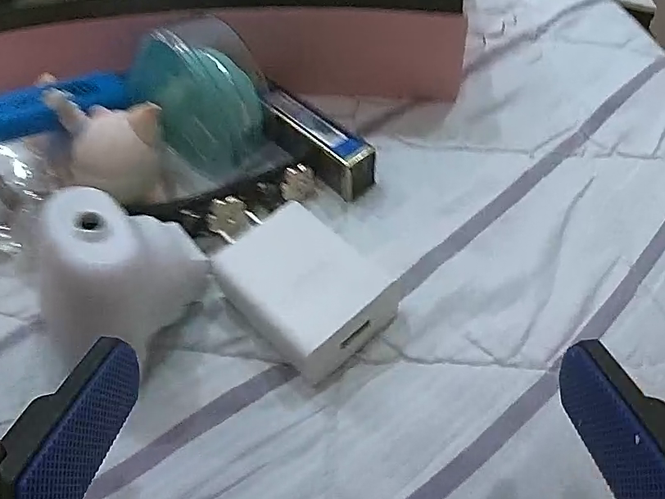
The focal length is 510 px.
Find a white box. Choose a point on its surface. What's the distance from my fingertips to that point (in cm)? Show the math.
Where the fingertips would meet: at (350, 341), depth ≈ 12.9 cm
White box: at (311, 292), depth ≈ 14.9 cm
Forward = object depth - fingertip depth = 14.9 - 12.9 = 2.0 cm
Right of the fingertips ≈ -1.1 cm
Down from the fingertips ≈ -1.0 cm
Total distance = √(forward² + right² + down²) = √(2.0² + (-1.1)² + (-1.0)²) = 2.5 cm
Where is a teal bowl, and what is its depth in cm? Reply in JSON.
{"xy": [201, 103], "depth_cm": 18.8}
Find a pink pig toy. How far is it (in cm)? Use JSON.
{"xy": [115, 144], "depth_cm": 17.8}
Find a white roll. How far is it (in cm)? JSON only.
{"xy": [102, 271], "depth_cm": 12.5}
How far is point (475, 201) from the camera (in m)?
0.191
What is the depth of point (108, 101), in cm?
20.1
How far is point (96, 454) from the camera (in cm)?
8.2
